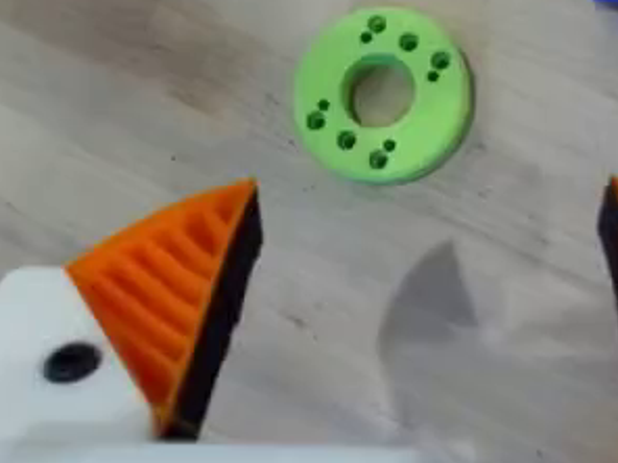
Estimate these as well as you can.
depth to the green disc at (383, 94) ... 15in
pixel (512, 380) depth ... 14in
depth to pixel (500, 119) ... 15in
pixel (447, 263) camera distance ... 15in
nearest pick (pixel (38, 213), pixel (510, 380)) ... Pixel (510, 380)
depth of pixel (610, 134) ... 14in
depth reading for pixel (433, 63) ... 14in
